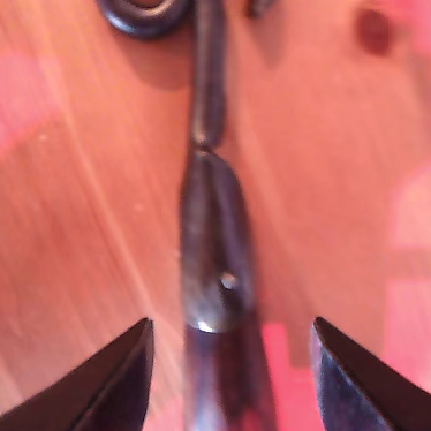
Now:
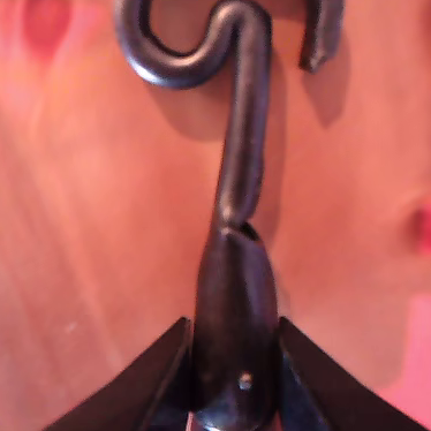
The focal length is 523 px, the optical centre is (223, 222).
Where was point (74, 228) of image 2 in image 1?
[46, 34]
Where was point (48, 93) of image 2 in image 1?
out of view
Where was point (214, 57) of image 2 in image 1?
moved
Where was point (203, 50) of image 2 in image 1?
moved
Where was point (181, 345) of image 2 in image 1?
on the gripper
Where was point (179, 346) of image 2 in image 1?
on the gripper
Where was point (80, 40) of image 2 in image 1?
out of view
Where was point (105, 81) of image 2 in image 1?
out of view
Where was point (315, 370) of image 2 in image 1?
on the gripper
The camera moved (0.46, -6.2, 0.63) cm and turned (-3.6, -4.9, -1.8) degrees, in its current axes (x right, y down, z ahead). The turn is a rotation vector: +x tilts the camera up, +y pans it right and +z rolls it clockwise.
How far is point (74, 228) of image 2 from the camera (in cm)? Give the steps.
Match in image 1: (46, 34)
Lens distortion: small
Corrected for the turn = (46, 34) rotated by (3.6, 4.9, 1.8) degrees = (97, -4)
Disparity in y = -4 - 228 = -232 px
Pixels from centre = -4 - 222 = -226 px
Depth = (focal length * move down - pixels from centre * move ahead) / disparity = (523 * (-6.2) - (-226) * 0.63) / (-232) = (-3242.6 - (-142.38)) / (-232) = -3100.22 / (-232) = 13.4 cm
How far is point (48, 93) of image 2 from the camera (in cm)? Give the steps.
Match in image 1: out of view, so can't triangulate
Estimated depth: about 12.4 cm
